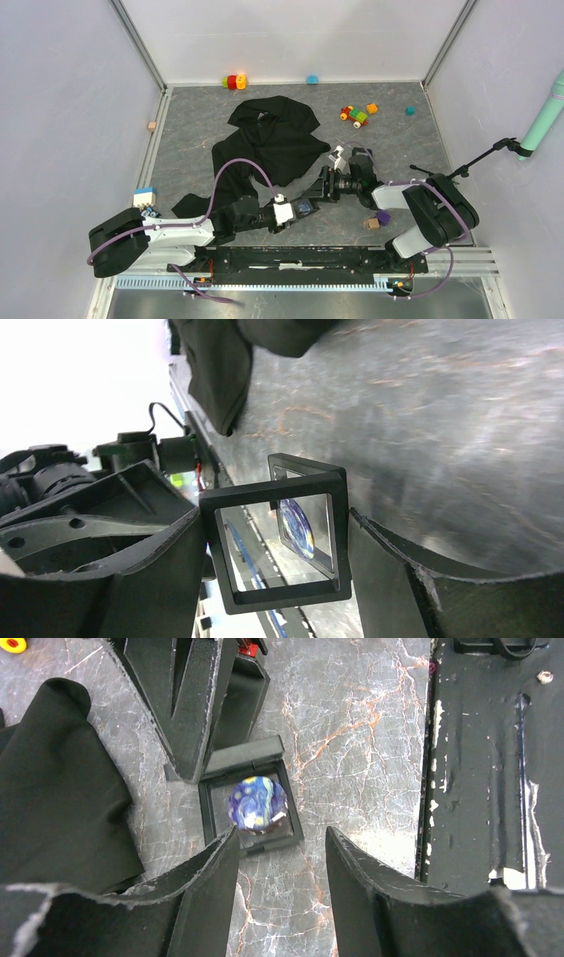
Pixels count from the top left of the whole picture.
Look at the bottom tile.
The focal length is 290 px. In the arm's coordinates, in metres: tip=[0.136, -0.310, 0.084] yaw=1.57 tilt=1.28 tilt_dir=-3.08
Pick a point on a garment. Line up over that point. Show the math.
Garment: pixel (53, 792)
Going straight down, the gripper lands at: (304, 860)
Gap right in the picture ≈ -0.220 m
Gap up in the picture ≈ 0.064 m
Picture right, in the arm's axes = (cos(yaw), sin(yaw)) = (cos(1.57), sin(1.57)) = (0.001, 1.000)
Picture up, in the arm's axes = (-sin(yaw), cos(yaw)) = (-1.000, 0.001)
Move = gap right * picture right + gap up * picture up = -0.220 * (0.001, 1.000) + 0.064 * (-1.000, 0.001) = (-0.064, -0.220) m
Target = tip + move = (0.136, -0.310) + (-0.064, -0.220) = (0.072, -0.530) m
Length of the move = sqrt((-0.064)^2 + (-0.220)^2) = 0.229 m
Lined up to begin with (within 0.02 m)? 0.229 >= 0.02, so no
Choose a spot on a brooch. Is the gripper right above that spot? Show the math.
Brooch: pixel (257, 802)
Going straight down, the gripper lands at: (304, 860)
Gap right in the picture ≈ -0.025 m
Gap up in the picture ≈ 0.033 m
Picture right, in the arm's axes = (cos(yaw), sin(yaw)) = (cos(1.57), sin(1.57)) = (0.001, 1.000)
Picture up, in the arm's axes = (-sin(yaw), cos(yaw)) = (-1.000, 0.001)
Move = gap right * picture right + gap up * picture up = -0.025 * (0.001, 1.000) + 0.033 * (-1.000, 0.001) = (-0.033, -0.025) m
Target = tip + move = (0.136, -0.310) + (-0.033, -0.025) = (0.103, -0.335) m
Length of the move = sqrt((-0.033)^2 + (-0.025)^2) = 0.041 m
Lined up (within 0.02 m)? 0.041 >= 0.02, so no
